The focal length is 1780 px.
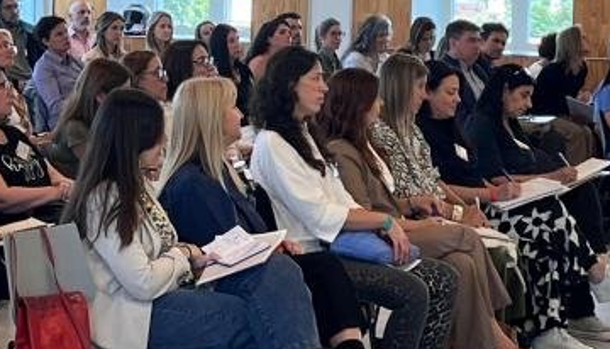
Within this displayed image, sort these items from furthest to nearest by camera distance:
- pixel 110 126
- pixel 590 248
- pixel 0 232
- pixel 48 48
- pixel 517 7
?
pixel 517 7
pixel 48 48
pixel 590 248
pixel 0 232
pixel 110 126

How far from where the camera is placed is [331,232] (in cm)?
587

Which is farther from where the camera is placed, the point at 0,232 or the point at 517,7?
the point at 517,7

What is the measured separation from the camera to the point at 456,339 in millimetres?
6230

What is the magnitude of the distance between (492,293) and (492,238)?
1.09ft

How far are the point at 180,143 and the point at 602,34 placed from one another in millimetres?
10459

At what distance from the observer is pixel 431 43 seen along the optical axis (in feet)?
38.8

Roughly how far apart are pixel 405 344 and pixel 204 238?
87 centimetres

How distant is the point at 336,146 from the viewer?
6.25 meters

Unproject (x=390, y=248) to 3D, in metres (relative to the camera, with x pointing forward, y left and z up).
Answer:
(5.95, -0.28, -0.25)

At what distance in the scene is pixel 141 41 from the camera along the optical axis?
1540cm

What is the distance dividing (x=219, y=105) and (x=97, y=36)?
5819mm

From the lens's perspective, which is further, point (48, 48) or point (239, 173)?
point (48, 48)

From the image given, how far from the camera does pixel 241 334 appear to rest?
4953mm

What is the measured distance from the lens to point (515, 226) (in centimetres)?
729

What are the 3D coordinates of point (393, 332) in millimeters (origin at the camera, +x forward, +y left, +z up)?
(5792, -288, -514)

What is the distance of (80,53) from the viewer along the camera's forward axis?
41.4 feet

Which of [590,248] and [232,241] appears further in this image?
[590,248]

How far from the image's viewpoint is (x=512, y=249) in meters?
6.71

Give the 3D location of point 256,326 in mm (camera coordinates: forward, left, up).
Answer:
(4948, 134, -421)

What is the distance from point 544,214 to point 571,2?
853 cm

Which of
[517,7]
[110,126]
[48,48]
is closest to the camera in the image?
[110,126]

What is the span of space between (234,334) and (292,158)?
1.06 m
